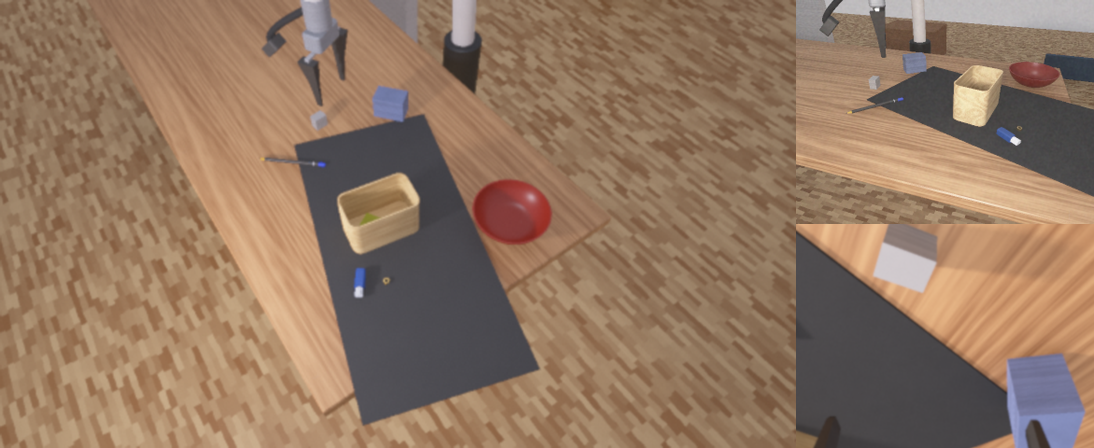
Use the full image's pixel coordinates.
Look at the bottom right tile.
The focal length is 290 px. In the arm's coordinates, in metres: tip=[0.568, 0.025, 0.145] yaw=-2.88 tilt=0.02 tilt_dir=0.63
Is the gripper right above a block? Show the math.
Block: pixel (906, 256)
Going straight down, the gripper lands at: (936, 294)
Error right in the image ≈ -0.014 m
Error up in the image ≈ 0.042 m
Image right, in the arm's axes = (cos(yaw), sin(yaw)) = (cos(-2.88), sin(-2.88)) = (-0.966, -0.259)
Image up, in the arm's axes = (-sin(yaw), cos(yaw)) = (0.259, -0.966)
Move = error right × image right + error up × image up = -0.014 × (-0.966, -0.259) + 0.042 × (0.259, -0.966) = (0.024, -0.037) m
Goal = tip + move = (0.568, 0.025) + (0.024, -0.037) = (0.592, -0.012) m
Length of the move = √(0.024² + (-0.037)²) = 0.044 m
Lined up (within 0.02 m)? 0.044 ≥ 0.02, so no
